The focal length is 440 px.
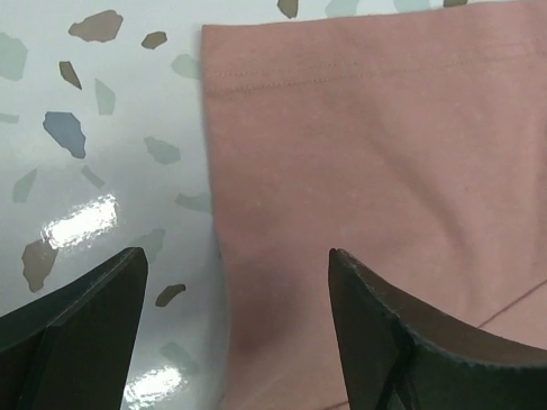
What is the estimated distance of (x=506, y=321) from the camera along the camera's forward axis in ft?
0.691

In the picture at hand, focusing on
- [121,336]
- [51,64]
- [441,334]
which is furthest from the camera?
[51,64]

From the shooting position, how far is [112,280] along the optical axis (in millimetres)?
113

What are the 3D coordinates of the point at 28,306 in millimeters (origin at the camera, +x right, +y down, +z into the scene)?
(-53, 22, 93)

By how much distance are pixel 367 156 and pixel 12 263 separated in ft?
0.501

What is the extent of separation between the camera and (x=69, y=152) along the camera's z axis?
0.561ft

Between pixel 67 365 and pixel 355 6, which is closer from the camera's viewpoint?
pixel 67 365

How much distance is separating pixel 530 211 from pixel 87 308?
0.196 m

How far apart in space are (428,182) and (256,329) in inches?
3.92

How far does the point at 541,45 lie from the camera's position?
19.8 cm

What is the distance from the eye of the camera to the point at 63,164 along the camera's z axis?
0.561 feet

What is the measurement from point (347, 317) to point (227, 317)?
81mm

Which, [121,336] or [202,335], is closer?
[121,336]

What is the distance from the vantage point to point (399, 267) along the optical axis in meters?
0.199

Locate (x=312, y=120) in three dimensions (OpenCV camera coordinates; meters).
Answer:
(0.017, -0.036, 0.185)

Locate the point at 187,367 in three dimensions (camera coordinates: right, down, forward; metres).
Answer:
(-0.037, 0.069, 0.187)

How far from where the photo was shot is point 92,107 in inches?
6.72

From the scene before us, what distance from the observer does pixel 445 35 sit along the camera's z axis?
0.191 m

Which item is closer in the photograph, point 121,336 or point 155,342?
point 121,336

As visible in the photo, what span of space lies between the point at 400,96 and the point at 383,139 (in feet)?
0.068

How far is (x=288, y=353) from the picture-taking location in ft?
0.635

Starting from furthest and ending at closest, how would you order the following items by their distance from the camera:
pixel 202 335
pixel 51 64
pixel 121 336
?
1. pixel 202 335
2. pixel 51 64
3. pixel 121 336

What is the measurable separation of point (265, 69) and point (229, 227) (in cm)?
6.8
